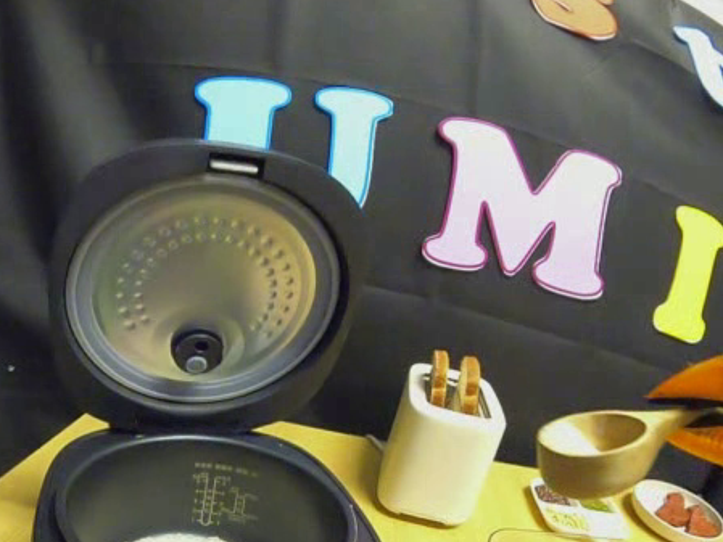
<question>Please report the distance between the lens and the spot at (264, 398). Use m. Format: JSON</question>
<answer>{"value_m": 0.407}</answer>
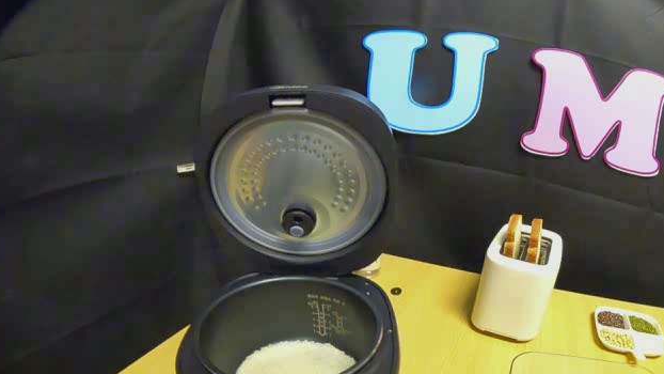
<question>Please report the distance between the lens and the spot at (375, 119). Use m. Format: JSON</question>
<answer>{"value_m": 0.325}</answer>
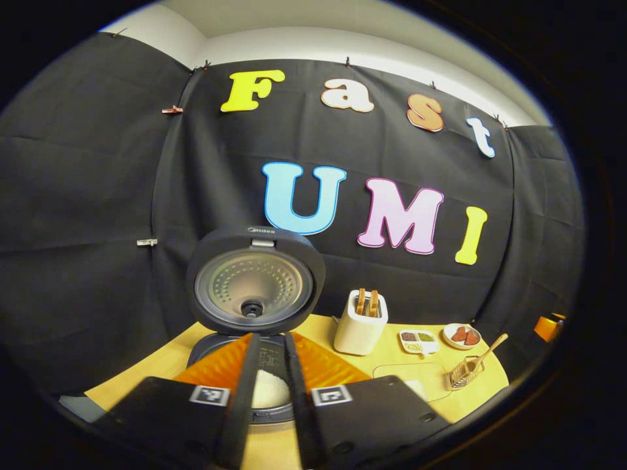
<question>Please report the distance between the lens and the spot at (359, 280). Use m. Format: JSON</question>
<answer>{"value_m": 0.817}</answer>
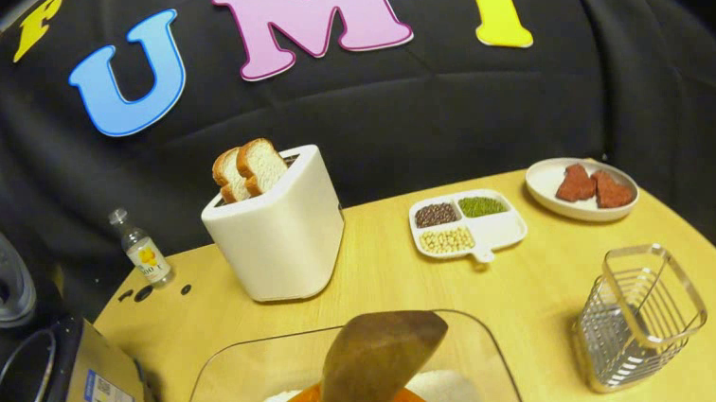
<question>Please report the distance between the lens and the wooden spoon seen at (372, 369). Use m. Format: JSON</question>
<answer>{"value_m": 0.072}</answer>
